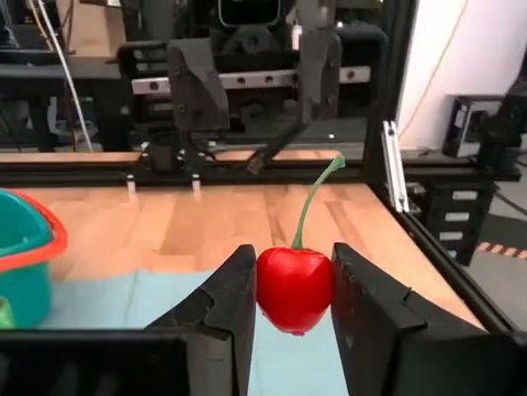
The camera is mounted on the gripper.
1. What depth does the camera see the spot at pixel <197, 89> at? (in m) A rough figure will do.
0.23 metres.
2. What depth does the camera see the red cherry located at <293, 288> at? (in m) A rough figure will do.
0.09 metres.
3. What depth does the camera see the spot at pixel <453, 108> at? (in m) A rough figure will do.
2.99 metres.
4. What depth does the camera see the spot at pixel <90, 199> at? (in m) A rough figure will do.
0.55 metres.
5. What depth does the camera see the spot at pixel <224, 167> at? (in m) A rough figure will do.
0.62 metres.
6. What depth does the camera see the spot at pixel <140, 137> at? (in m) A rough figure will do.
0.92 metres.
